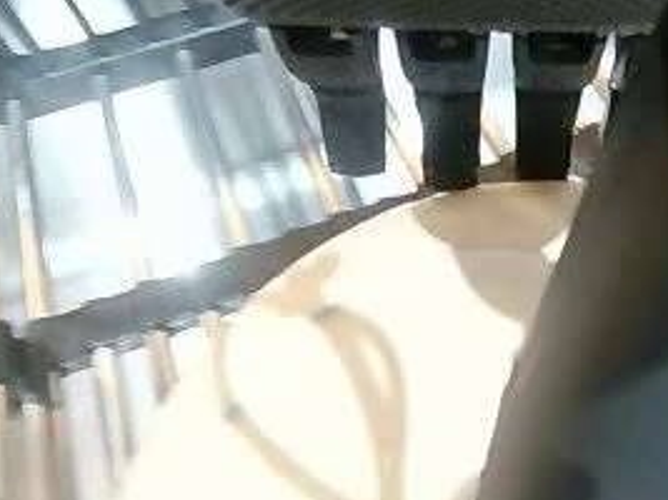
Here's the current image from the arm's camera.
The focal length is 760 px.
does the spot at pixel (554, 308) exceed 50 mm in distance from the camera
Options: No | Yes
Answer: Yes
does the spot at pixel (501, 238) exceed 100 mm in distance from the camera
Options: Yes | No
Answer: Yes
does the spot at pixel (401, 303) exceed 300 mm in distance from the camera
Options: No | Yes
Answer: No
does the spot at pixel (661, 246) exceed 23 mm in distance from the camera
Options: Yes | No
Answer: Yes
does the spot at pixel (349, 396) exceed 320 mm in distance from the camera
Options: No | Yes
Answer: No
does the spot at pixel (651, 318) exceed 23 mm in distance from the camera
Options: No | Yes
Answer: Yes
